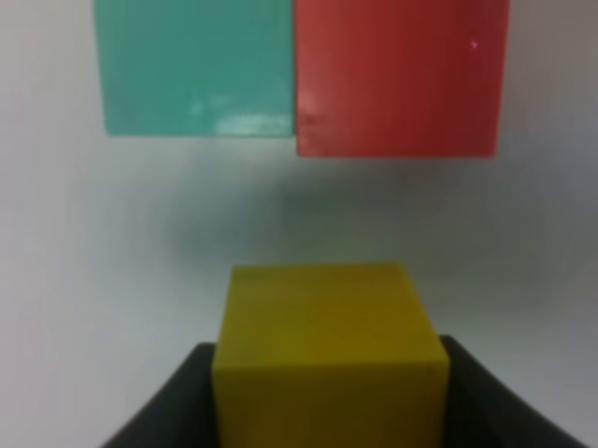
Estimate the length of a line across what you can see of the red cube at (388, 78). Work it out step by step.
Actual size ≈ 4.0 cm
Edges: (295, 78), (502, 78)
Size in the image = 502 − 295 = 207 px
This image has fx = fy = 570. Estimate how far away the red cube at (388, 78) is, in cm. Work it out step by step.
Depth = focal length × actual size ÷ size in the image = 570 × 4.0 ÷ 207 = 11.0 cm
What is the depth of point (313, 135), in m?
0.114
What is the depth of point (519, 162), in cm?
15.0
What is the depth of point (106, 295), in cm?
17.2
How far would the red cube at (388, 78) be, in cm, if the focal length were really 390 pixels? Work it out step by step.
Depth = focal length × actual size ÷ size in the image = 390 × 4.0 ÷ 207 = 7.5 cm
